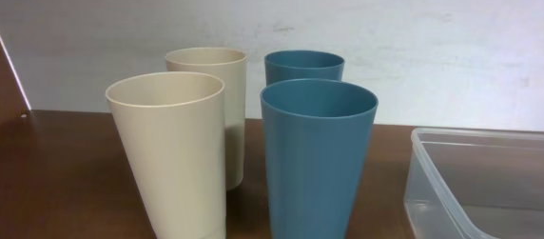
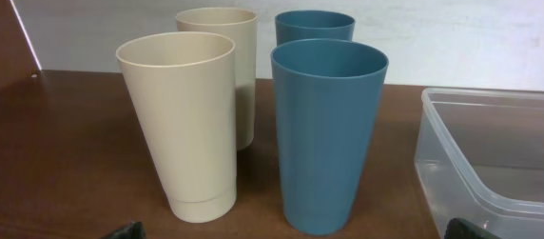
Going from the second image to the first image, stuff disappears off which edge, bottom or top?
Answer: bottom
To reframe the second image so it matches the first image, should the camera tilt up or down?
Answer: up
